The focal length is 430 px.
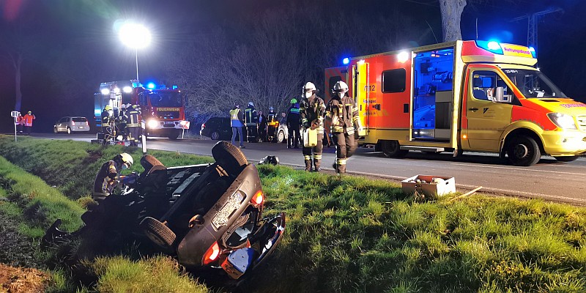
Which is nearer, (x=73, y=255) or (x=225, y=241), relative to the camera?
(x=225, y=241)

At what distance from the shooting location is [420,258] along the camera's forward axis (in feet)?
12.9

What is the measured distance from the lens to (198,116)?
3080 cm

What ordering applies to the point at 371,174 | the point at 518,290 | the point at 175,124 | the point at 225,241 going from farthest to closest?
1. the point at 175,124
2. the point at 371,174
3. the point at 225,241
4. the point at 518,290

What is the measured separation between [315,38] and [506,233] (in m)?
24.6

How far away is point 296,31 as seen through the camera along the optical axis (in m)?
27.4

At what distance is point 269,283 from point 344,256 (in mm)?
942

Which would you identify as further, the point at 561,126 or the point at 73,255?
the point at 561,126

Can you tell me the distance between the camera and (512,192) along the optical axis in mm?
6352

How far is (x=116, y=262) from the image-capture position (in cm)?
423

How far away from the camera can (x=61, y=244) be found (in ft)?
16.8

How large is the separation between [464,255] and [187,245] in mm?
2369

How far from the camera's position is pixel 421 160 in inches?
448

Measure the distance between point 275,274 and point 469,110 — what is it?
7213 millimetres

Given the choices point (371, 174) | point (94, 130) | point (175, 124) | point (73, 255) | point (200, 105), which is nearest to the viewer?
point (73, 255)

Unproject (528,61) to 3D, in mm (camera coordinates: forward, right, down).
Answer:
(10492, 5729, -2076)

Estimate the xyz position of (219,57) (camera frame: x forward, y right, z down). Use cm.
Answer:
(2908, -496, -600)

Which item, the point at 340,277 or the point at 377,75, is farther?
the point at 377,75

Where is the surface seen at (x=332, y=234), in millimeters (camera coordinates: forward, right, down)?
(5000, 454, 1023)

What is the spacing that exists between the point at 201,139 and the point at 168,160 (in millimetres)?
13437

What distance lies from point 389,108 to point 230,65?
59.0 ft

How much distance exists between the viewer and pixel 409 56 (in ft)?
37.3

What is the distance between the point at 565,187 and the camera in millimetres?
6785
